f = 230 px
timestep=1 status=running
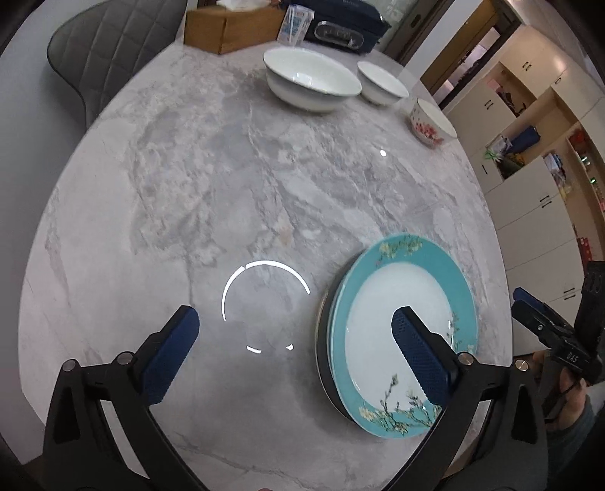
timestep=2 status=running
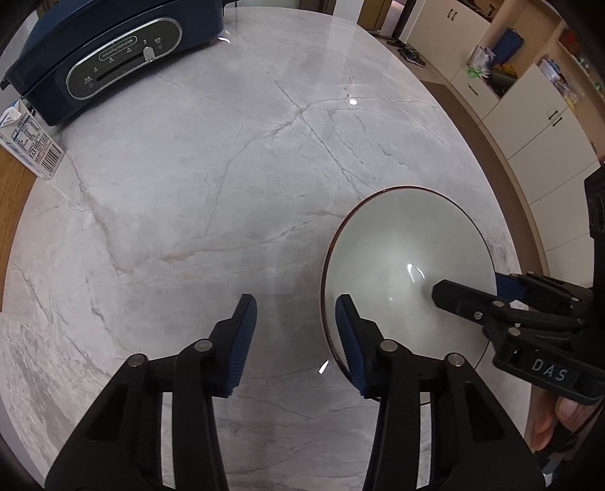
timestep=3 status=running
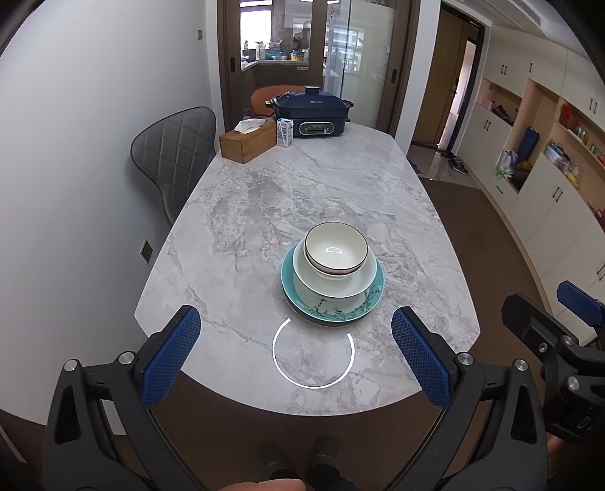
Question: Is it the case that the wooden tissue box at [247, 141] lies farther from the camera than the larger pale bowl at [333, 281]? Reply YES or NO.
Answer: YES

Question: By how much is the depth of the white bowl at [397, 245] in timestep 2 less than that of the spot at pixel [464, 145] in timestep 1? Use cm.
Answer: 211.6 cm

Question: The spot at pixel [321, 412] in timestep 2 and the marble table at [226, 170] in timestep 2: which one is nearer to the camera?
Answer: the spot at pixel [321, 412] in timestep 2

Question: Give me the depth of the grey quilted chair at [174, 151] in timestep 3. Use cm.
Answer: 88.1 cm

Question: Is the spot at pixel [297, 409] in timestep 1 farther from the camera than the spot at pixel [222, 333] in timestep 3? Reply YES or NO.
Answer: NO

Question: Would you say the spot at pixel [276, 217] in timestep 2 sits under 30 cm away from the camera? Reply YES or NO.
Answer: YES

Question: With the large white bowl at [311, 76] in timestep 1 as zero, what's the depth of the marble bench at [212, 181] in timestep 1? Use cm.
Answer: -13.1 cm

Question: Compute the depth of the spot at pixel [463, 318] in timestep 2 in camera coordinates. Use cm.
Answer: 13.4 cm

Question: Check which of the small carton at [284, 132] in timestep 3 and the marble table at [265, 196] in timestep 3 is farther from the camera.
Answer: the small carton

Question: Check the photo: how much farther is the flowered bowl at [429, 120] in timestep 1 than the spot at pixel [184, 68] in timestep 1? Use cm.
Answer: 7.6 cm

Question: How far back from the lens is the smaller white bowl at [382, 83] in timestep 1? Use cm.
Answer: 40.3 cm

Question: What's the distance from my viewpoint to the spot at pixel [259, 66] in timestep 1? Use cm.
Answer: 36.8 cm

